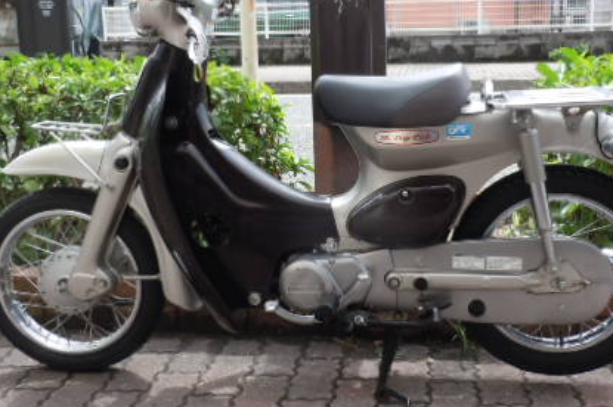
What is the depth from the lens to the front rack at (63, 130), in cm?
184.9
